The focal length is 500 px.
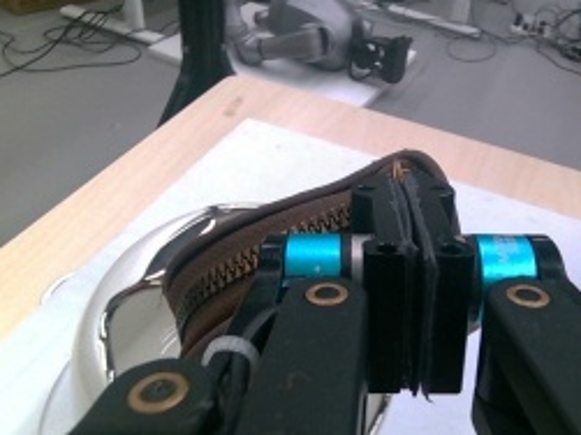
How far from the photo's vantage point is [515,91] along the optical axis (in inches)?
75.57

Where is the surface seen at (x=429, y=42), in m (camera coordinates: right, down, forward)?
(0.629, -0.792, 2.204)

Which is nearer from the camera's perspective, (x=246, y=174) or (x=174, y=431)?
(x=174, y=431)

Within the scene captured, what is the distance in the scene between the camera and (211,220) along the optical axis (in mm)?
219

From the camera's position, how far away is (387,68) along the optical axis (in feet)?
5.83

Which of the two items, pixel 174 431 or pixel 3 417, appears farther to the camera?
pixel 3 417

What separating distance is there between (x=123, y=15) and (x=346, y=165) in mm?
1855

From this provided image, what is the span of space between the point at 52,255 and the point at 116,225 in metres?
0.05

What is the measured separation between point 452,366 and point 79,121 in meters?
1.68

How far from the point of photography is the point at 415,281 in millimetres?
86

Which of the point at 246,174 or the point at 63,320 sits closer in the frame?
the point at 63,320

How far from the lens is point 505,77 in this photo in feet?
6.59

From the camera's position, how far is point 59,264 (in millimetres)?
372

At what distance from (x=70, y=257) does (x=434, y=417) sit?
10.58 inches

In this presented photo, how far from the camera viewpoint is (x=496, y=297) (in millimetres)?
71

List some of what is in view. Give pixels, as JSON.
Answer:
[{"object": "pouch", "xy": [246, 253]}]

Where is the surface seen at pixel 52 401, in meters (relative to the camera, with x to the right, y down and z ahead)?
(-0.117, 0.092, 0.267)

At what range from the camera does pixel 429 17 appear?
7.788ft
